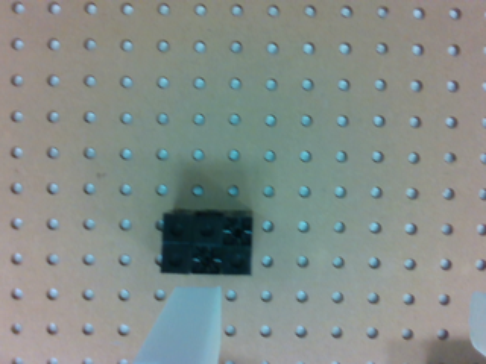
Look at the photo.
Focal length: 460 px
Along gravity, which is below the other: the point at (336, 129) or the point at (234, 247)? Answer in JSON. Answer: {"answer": "point at (336, 129)"}
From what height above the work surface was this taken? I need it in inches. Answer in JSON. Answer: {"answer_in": 12.8}
